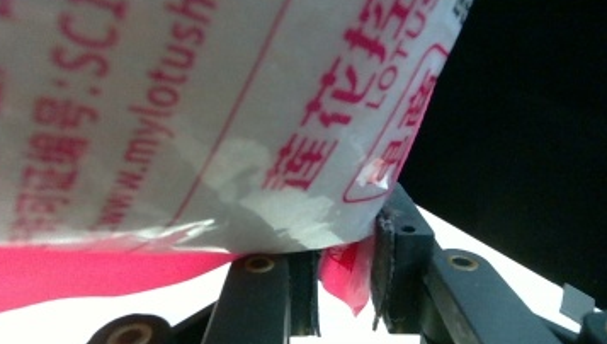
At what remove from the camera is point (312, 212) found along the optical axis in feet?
0.231

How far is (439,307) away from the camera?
0.223 ft

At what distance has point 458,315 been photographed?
6.0 cm

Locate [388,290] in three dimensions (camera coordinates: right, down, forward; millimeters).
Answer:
(18, 25, 79)

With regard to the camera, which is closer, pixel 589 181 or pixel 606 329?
pixel 606 329

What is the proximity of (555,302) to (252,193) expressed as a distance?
0.299 meters

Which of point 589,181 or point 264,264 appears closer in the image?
point 264,264

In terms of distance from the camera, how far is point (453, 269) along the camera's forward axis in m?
0.070

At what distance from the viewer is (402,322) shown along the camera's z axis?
0.081 m

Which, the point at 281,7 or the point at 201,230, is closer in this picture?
the point at 281,7

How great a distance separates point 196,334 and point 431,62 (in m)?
0.062

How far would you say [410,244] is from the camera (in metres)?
0.076

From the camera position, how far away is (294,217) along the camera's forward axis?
7.0 centimetres

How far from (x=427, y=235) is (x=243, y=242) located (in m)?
0.037

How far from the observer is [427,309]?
0.249 ft

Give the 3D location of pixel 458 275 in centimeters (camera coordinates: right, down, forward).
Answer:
(2.9, 1.9, 6.8)

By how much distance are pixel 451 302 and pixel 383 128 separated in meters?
0.032
